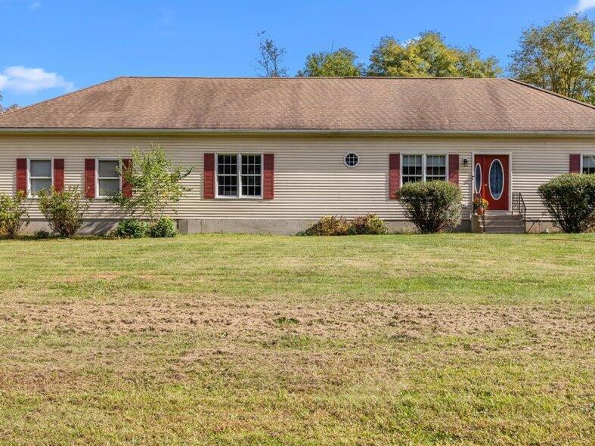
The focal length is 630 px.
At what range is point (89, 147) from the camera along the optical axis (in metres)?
17.8

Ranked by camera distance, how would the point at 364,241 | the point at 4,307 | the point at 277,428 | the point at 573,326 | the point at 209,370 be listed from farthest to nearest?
the point at 364,241, the point at 4,307, the point at 573,326, the point at 209,370, the point at 277,428

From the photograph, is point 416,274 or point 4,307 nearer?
point 4,307

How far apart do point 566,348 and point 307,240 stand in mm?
9159

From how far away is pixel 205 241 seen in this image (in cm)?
1391

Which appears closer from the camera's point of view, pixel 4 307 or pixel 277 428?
pixel 277 428

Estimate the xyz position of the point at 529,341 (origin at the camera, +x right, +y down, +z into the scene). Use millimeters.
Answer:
(1902, 969, 5018)

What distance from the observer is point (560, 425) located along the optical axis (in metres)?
3.35

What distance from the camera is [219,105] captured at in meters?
19.1

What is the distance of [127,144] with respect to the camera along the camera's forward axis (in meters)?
17.8

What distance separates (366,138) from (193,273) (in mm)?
9873

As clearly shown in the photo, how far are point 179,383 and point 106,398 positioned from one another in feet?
1.58

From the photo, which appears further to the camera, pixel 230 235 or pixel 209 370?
pixel 230 235

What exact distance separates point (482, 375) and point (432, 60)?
104 ft

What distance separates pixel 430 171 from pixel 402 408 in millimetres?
14553

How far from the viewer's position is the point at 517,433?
3272 millimetres

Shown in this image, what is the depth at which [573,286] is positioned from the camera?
24.6 feet

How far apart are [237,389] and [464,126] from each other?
48.4ft

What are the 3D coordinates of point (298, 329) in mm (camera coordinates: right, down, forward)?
(10, 950, 5598)

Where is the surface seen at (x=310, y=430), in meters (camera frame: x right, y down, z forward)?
(0.07, 1.13, 3.40)

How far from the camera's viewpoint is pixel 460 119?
58.8 feet

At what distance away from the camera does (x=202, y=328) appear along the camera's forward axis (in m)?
5.73

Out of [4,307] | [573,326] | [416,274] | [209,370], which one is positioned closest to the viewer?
[209,370]
